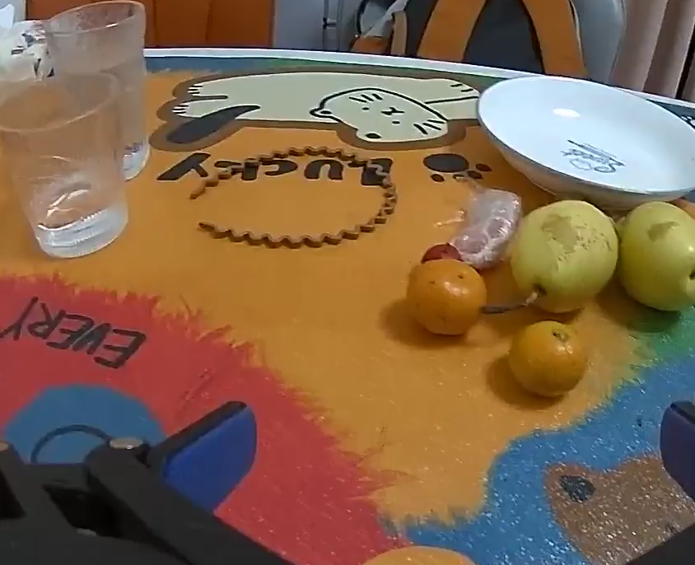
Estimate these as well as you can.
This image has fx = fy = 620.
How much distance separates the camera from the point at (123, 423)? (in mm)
289 millimetres
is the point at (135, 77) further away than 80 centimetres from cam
no
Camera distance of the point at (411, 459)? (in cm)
27.8 centimetres
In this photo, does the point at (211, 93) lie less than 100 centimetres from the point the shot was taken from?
yes
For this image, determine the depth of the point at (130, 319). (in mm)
343 millimetres
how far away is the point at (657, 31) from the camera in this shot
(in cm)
150.9 centimetres
